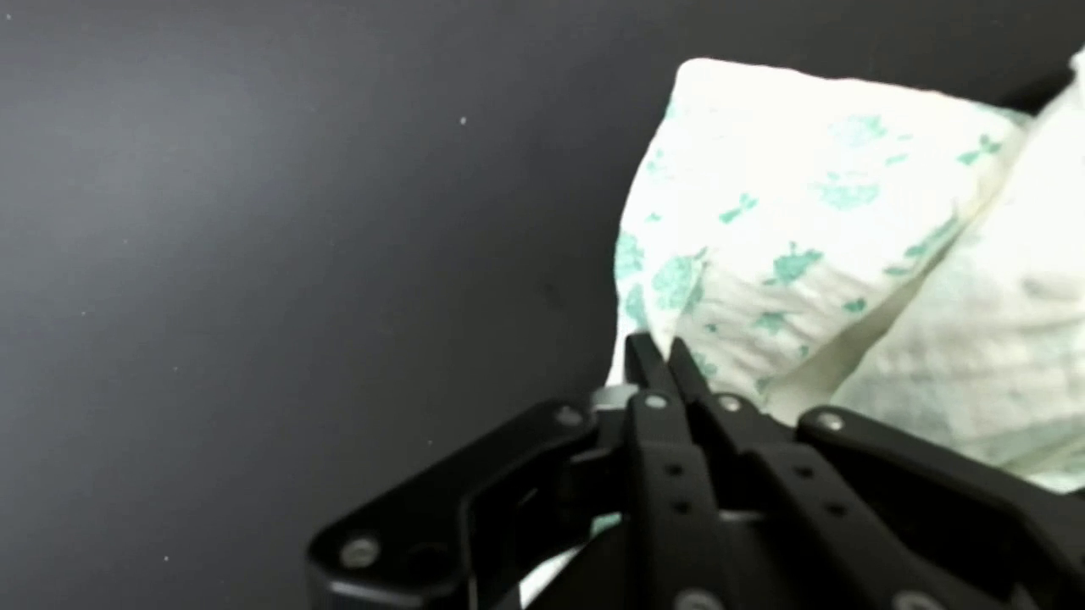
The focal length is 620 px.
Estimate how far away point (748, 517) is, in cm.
9.7
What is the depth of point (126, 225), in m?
0.17
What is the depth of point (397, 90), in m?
0.16
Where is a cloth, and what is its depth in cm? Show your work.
Location: (805, 195)
Endpoints: (643, 160), (923, 275)
Span in the image = √((923 − 643)² + (275 − 160)²) = 303 px
True span ≈ 7.4 cm
Depth = focal length × true span ÷ span in the image = 620 × 7.4 ÷ 303 = 15.1 cm
